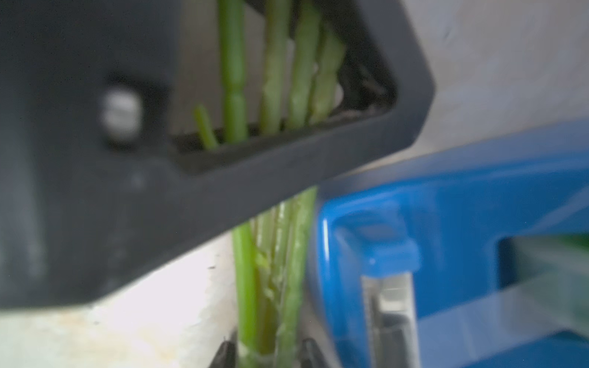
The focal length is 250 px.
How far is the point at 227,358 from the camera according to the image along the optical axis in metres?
0.08

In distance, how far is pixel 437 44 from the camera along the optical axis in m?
0.08

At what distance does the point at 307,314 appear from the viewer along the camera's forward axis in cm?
9.0

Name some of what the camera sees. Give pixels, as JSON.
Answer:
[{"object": "stems", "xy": [245, 266]}]

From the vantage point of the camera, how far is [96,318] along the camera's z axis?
8.3 cm

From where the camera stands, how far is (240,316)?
76mm

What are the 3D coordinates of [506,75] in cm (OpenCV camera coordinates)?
(6.5, -3.1, 8.6)

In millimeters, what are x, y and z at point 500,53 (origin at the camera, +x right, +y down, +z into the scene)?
(63, -37, 86)

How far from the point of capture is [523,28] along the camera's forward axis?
0.09m

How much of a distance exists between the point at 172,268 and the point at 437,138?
9.9cm

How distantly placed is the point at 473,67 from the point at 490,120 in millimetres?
16

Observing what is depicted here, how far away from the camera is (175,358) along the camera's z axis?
8.7cm

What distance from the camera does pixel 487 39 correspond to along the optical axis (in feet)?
0.28

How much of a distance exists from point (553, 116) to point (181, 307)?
138 mm

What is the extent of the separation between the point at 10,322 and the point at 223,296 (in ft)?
0.27
